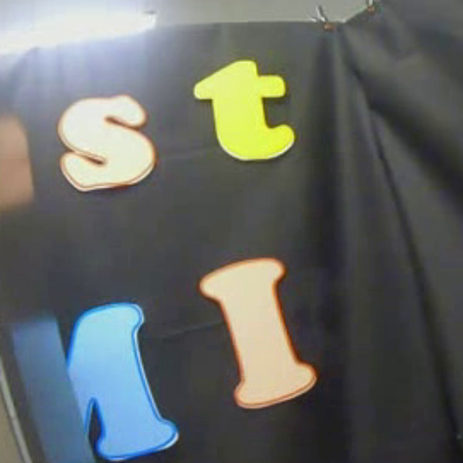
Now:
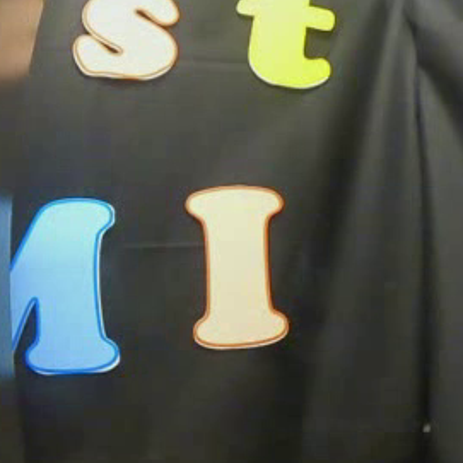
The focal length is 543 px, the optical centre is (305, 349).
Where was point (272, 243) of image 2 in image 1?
[283, 305]
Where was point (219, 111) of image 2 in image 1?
[206, 195]
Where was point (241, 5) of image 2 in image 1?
[197, 90]
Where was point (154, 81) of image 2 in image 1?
[142, 181]
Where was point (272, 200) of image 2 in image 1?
[274, 268]
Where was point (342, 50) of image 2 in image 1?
[299, 111]
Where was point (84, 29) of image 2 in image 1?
[66, 147]
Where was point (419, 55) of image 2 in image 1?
[368, 99]
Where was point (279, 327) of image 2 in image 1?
[307, 377]
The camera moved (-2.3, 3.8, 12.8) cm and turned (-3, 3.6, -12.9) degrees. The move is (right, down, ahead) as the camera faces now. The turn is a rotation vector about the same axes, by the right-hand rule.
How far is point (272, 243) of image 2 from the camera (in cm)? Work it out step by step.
Match in image 1: (283, 305)
Lens distortion: too large to triangulate
Estimated depth ≈ 97.5 cm
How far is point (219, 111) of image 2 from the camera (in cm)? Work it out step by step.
Match in image 1: (206, 195)
Lens distortion: too large to triangulate
Estimated depth ≈ 91.3 cm
